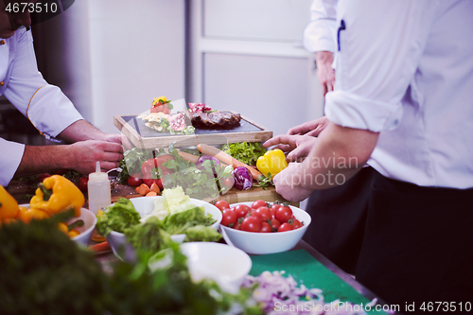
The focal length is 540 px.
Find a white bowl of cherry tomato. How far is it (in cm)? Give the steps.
Pixel: (263, 226)
Opposite edges: (220, 223), (306, 228)
Size in pixels = √((306 − 220)² + (228 − 223)²) = 86 px
True size ≈ 17.4 cm
Distance = focal length × true size ÷ size in pixels = 540 × 17.4 ÷ 86 = 109.3 cm
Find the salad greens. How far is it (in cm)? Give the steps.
Pixel: (159, 221)
Opposite edges: (96, 223), (215, 220)
Size in pixels = √((215 − 96)² + (223 − 220)²) = 119 px
True size ≈ 22.7 cm
Distance = focal length × true size ÷ size in pixels = 540 × 22.7 ÷ 119 = 103.0 cm
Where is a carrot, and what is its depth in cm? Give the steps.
Pixel: (227, 159)
Opposite edges: (197, 145), (260, 175)
Size in pixels = √((260 − 197)² + (175 − 145)²) = 70 px
True size ≈ 20.1 cm
Distance = focal length × true size ÷ size in pixels = 540 × 20.1 ÷ 70 = 155.1 cm
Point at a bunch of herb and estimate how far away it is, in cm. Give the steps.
Pixel: (195, 176)
Opposite edges: (163, 165), (227, 187)
Size in pixels = √((227 − 163)² + (187 − 165)²) = 68 px
True size ≈ 17.2 cm
Distance = focal length × true size ÷ size in pixels = 540 × 17.2 ÷ 68 = 136.6 cm
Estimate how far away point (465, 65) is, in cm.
101.7
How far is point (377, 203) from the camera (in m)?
1.15
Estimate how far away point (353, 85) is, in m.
0.98
